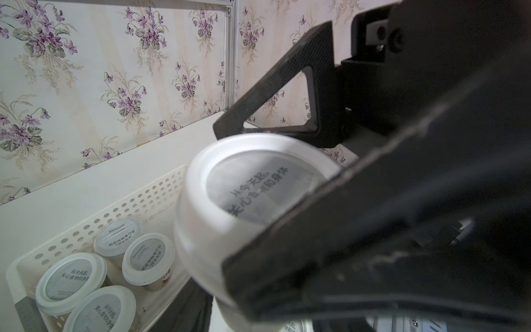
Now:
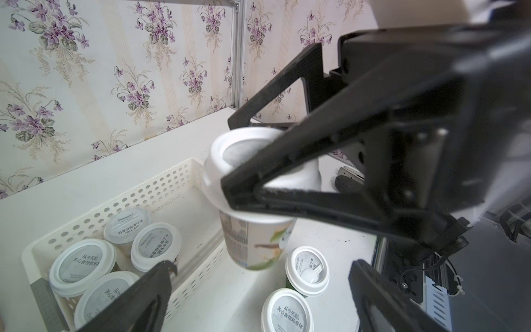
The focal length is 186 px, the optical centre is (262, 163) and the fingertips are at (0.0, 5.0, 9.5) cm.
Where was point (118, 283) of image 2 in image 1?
[108, 298]
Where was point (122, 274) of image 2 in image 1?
[113, 289]
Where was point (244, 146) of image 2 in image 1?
[237, 162]
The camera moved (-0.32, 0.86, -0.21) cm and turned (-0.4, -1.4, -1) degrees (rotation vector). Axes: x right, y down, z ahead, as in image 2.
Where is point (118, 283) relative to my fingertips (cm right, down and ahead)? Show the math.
In image 1: (108, 298)
Lens distortion: small
With the camera's turn undone = (108, 298) rotated by (0.4, 1.4, 1) degrees = (114, 291)
Shift in y = 291 − 283 = 8 px, too small to triangulate
Depth ≈ 25.0 cm
Right of the camera ≈ -19.3 cm
Down from the camera ≈ 15.1 cm
From the fingertips = (right, down, depth) − fingertips = (-19.3, 15.1, 25.0) − (0.0, 5.0, 9.5) = (-19.3, 10.1, 15.5) cm
Between the fingers? no
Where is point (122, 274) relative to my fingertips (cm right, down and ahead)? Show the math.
In image 1: (113, 289)
Lens distortion: small
With the camera's turn undone = (113, 289) rotated by (0.4, 1.4, 1) degrees = (119, 282)
Shift in y = 282 − 274 = 8 px, too small to triangulate
Depth ≈ 25.5 cm
Right of the camera ≈ -19.1 cm
Down from the camera ≈ 14.2 cm
From the fingertips = (right, down, depth) − fingertips = (-19.1, 14.2, 25.5) − (0.0, 5.0, 9.5) = (-19.1, 9.2, 16.0) cm
Between the fingers? no
